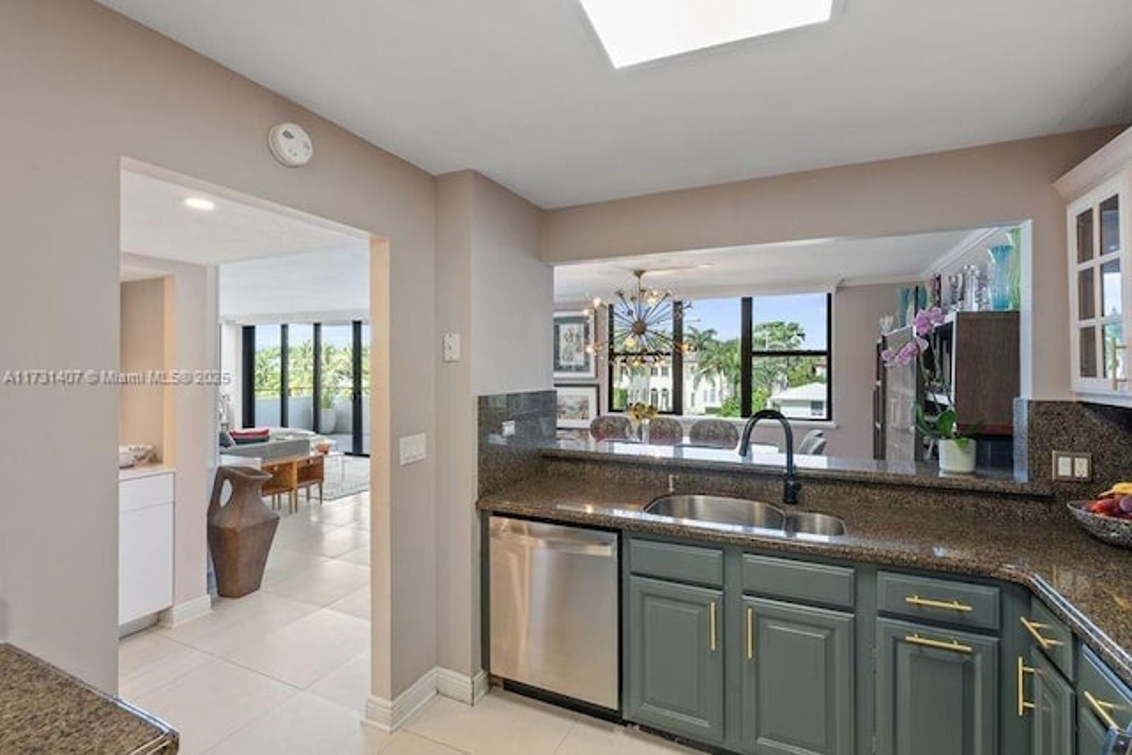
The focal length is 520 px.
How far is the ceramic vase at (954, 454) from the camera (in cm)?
218.8
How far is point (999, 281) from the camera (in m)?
2.391
